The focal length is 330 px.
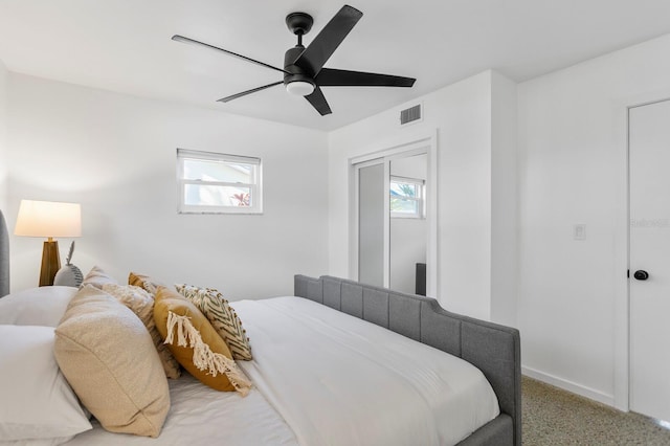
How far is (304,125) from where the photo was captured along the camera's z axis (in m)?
4.14

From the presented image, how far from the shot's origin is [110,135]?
3057 mm

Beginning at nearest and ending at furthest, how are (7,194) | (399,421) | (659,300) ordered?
(399,421), (659,300), (7,194)

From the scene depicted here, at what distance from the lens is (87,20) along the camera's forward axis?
6.69 feet

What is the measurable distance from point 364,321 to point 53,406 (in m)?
1.58

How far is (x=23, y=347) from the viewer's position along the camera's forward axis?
987mm

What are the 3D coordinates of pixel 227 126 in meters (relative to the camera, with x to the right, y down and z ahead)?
(-1.18, -1.06, 3.66)

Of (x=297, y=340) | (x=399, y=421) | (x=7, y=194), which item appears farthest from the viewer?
(x=7, y=194)

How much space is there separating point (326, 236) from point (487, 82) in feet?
8.34

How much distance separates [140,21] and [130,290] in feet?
5.41

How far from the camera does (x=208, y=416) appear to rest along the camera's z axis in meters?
1.12

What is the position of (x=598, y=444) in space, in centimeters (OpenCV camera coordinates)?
(152, 128, 193)

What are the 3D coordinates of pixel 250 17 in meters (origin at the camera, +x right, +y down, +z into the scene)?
(-0.51, -1.24, 2.01)

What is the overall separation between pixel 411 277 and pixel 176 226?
2.48 meters

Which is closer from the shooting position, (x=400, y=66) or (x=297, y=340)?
(x=297, y=340)

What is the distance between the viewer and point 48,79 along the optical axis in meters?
2.81

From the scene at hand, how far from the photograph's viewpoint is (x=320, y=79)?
2.04 metres

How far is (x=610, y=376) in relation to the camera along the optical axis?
239 cm

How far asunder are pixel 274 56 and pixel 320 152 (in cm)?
197

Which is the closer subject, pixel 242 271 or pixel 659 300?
pixel 659 300

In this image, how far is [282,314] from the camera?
2.29m

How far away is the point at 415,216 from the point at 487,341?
2060 millimetres

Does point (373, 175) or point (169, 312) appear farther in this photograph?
point (373, 175)
